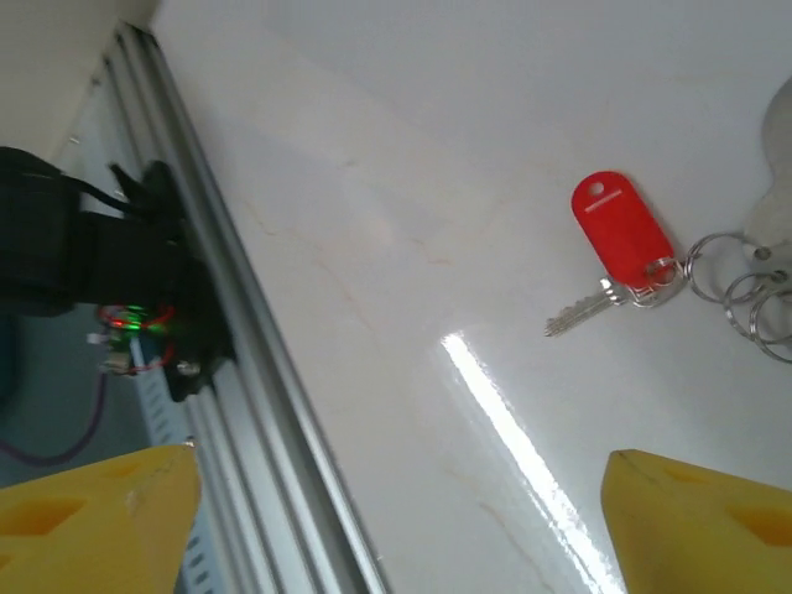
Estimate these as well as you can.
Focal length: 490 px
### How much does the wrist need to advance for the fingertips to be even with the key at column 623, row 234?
Around 9.6 cm to go.

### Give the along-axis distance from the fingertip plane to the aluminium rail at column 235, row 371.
The aluminium rail at column 235, row 371 is 18.6 cm ahead.

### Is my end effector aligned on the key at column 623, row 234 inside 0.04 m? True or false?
false

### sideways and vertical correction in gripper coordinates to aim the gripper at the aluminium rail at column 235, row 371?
Move the gripper 10.4 cm left and 11.0 cm down.

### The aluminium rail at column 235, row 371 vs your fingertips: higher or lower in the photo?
In the photo, the aluminium rail at column 235, row 371 appears higher than the fingertips.

